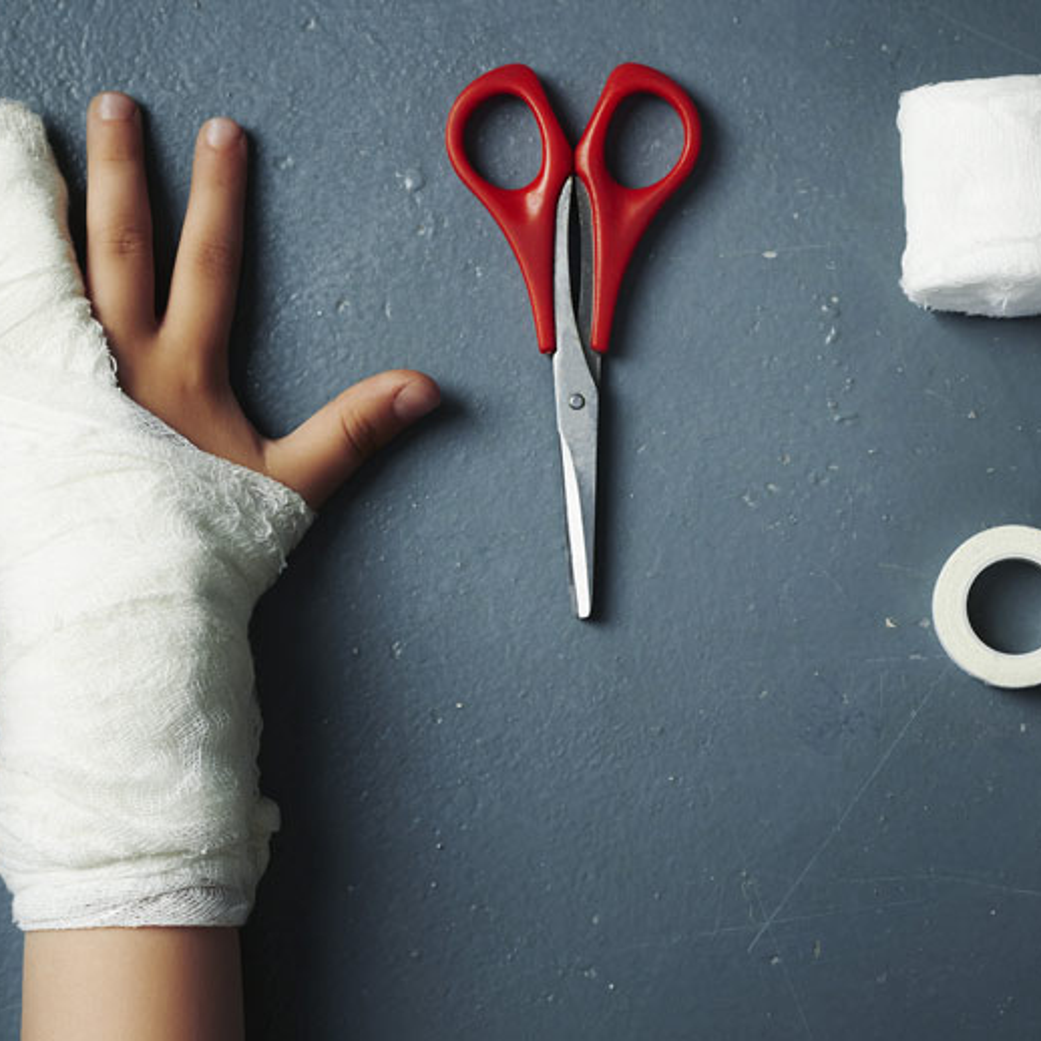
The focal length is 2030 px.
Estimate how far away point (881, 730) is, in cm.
52.5
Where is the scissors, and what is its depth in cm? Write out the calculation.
Location: (553, 256)
Edges: (525, 67), (581, 617)
Apparent span = √((581 − 525)² + (617 − 67)²) = 553 px
Real span ≈ 14.1 cm
Distance from the camera = focal length × real span / apparent span = 2030 × 14.1 / 553 = 51.8 cm
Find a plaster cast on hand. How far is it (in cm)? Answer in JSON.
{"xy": [79, 549], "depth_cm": 48.1}
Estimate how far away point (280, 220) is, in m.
0.52
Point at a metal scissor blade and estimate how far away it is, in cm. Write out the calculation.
Location: (573, 412)
Edges: (565, 183), (585, 613)
Apparent span = √((585 − 565)² + (613 − 183)²) = 430 px
Real span ≈ 10.9 cm
Distance from the camera = focal length × real span / apparent span = 2030 × 10.9 / 430 = 51.5 cm
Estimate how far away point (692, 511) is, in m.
0.52
